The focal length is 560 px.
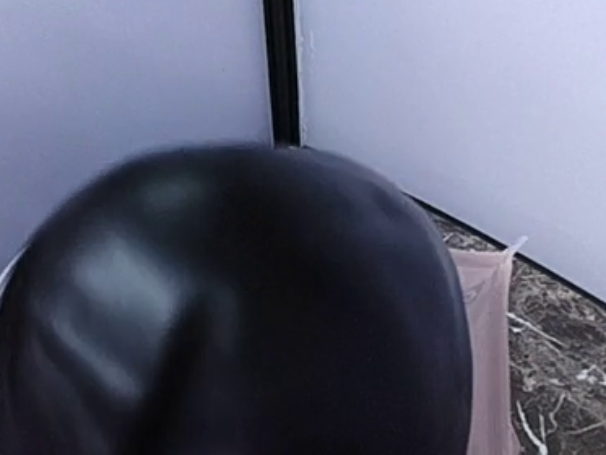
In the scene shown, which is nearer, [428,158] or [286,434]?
[286,434]

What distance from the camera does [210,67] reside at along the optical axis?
0.696m

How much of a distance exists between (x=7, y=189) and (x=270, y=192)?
588 mm

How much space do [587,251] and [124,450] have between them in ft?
1.900

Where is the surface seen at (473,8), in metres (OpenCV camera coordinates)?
(0.179, -0.228, 0.535)

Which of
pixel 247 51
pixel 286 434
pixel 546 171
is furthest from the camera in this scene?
pixel 247 51

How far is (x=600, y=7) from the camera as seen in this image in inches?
17.12

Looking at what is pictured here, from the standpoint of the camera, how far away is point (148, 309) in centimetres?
6.2

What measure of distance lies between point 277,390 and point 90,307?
25mm

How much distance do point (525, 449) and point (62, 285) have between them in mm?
417

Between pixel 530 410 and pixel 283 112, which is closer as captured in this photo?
pixel 530 410

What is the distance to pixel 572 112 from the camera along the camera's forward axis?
0.500m

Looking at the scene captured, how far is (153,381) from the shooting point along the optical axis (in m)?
0.061

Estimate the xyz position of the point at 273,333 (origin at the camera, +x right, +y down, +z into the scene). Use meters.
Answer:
(-0.003, 0.012, 0.063)

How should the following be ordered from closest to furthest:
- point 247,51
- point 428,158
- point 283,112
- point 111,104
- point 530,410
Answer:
point 530,410, point 111,104, point 428,158, point 247,51, point 283,112

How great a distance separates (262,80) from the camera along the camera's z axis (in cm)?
76.7

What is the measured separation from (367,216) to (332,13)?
66.3cm

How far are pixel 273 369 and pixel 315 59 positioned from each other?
0.715 m

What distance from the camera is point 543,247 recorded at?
0.583 meters

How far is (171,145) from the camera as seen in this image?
699 millimetres

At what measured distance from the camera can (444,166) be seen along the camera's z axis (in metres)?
0.650

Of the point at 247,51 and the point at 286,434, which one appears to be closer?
the point at 286,434

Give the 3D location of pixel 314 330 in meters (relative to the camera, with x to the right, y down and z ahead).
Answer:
(0.001, 0.012, 0.064)
